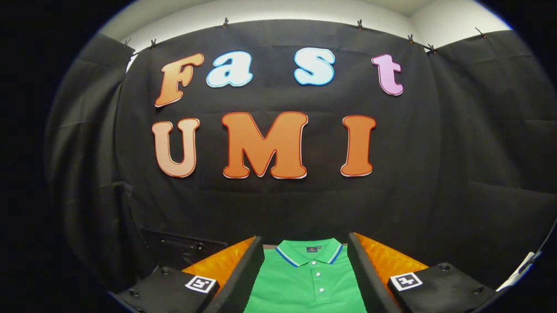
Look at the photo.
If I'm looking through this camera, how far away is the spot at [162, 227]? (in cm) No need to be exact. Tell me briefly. Its depth is about 86 centimeters.
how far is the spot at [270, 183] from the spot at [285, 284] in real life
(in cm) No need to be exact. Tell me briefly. 55 centimeters or so.
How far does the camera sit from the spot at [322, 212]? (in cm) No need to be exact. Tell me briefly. The camera is 80 centimeters from the spot at [322, 212].
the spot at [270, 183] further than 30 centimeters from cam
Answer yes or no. Yes.
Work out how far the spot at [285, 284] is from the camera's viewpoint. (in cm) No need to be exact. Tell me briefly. 27 centimeters, roughly.
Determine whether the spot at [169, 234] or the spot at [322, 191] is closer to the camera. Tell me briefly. I'd say the spot at [169, 234].
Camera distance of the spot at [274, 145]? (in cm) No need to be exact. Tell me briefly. Roughly 78 centimeters from the viewpoint.
